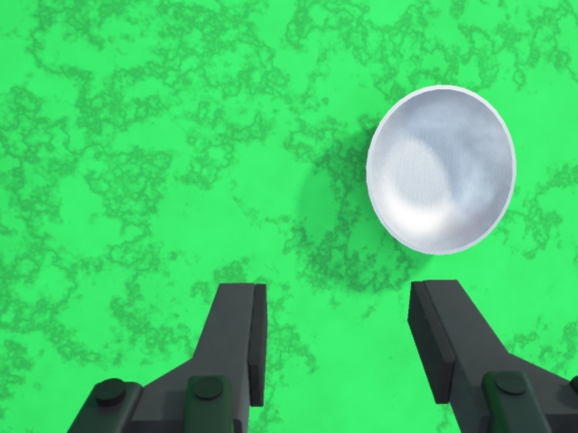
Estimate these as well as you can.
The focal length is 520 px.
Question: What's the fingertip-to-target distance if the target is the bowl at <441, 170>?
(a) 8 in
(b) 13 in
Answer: b

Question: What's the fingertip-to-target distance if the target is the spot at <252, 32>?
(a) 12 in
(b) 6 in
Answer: a

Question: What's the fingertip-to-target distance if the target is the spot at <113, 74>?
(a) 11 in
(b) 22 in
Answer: a

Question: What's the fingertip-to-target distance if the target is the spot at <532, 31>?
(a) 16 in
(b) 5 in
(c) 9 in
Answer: a

